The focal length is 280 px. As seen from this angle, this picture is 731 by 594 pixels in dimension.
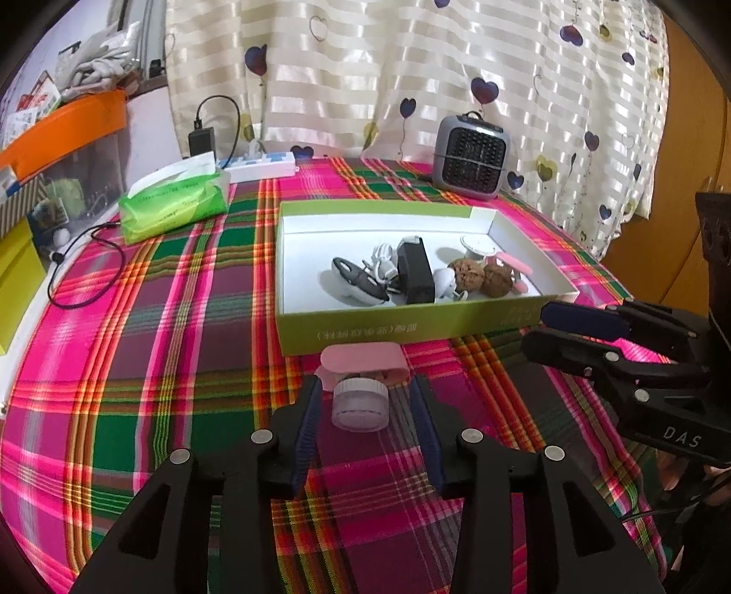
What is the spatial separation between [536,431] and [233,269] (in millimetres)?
252

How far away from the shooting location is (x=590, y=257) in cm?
34.0

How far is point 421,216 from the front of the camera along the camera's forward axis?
0.275 m

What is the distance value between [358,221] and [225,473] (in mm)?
244

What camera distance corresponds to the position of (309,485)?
0.111 meters

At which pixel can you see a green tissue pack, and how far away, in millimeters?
[176, 204], 243 millimeters

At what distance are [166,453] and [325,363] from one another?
0.102 meters

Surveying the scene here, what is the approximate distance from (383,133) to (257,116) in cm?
24.1

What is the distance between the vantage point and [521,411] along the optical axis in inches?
5.85

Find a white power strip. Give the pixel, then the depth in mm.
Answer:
(263, 165), 366 mm

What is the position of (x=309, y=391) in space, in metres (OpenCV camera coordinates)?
(-0.021, 0.031, 0.102)

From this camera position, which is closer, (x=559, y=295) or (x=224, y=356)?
(x=224, y=356)

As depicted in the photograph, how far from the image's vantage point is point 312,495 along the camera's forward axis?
0.352 ft

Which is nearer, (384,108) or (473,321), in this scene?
(473,321)

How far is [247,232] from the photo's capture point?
25.8cm

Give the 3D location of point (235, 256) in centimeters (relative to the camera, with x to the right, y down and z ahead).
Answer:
(-11.6, -4.8, 22.7)

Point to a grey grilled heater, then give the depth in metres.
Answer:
[472, 158], 0.362 metres

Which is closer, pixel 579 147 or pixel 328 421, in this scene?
pixel 328 421

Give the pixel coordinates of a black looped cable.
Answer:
(87,270)

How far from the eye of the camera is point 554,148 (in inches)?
20.60

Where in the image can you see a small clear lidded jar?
[360, 405]

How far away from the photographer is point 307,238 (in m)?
0.254

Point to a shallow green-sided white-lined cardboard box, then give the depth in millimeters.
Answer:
(411, 327), 165 millimeters
